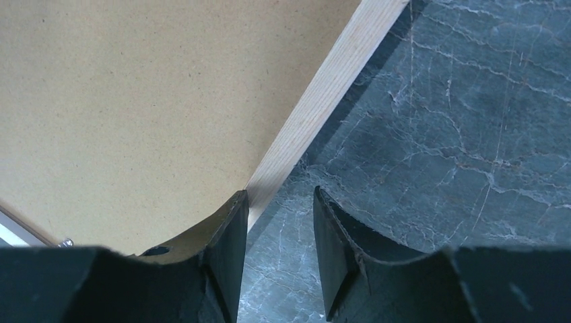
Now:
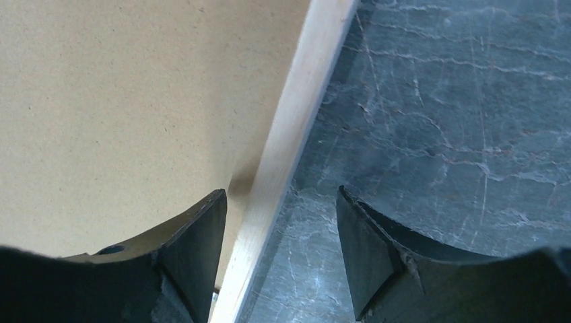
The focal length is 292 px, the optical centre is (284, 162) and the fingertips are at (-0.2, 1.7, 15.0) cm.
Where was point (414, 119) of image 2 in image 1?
[438, 118]
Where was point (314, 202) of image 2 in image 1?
[320, 179]
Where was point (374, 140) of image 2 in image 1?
[394, 130]
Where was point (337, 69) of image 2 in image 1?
[377, 53]
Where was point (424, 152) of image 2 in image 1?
[439, 152]
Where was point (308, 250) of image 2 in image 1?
[301, 226]
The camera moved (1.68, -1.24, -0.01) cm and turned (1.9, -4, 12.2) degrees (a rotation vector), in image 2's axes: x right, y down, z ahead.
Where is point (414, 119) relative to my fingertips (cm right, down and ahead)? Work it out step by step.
Match in image 1: (438, 118)
Lens distortion: small
Without the rotation = (438, 118) rotated by (-1.9, 4, -12.2) degrees = (451, 92)
Disparity in x = 451 - 414 = 37 px
Pixels from centre = 451 - 284 = 167 px
Depth = (focal length * move right - pixels from centre * move ahead) / disparity = (292 * 1.68 - 167 * (-0.01)) / 37 = (490.56 - (-1.67)) / 37 = 492.23 / 37 = 13.3 cm
Right of the camera = (x - centre x) * depth / focal length = (414 - 284) * 13.3 / 292 = 5.9 cm
Down from the camera = (y - centre y) * depth / focal length = (119 - 162) * 13.3 / 292 = -2.0 cm
From the fingertips = (right, down, depth) - fingertips = (5.9, -2.0, 13.3) - (-0.2, 1.7, 15.0) = (6.1, -3.7, -1.7) cm
Between the fingers? no
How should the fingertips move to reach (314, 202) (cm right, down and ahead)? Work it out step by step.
Match in image 1: (320, 179)
Lens distortion: small
Without the rotation = (320, 179) rotated by (-1.9, 4, -12.2) degrees = (345, 179)
Disparity in x = 345 - 314 = 31 px
Pixels from centre = 345 - 284 = 61 px
Depth = (focal length * move right - pixels from centre * move ahead) / disparity = (292 * 1.68 - 61 * (-0.01)) / 31 = (490.56 - (-0.61)) / 31 = 491.17 / 31 = 15.8 cm
Right of the camera = (x - centre x) * depth / focal length = (314 - 284) * 15.8 / 292 = 1.6 cm
Down from the camera = (y - centre y) * depth / focal length = (202 - 162) * 15.8 / 292 = 2.2 cm
From the fingertips = (right, down, depth) - fingertips = (1.6, 2.2, 15.8) - (-0.2, 1.7, 15.0) = (1.8, 0.5, 0.8) cm
Between the fingers? maybe
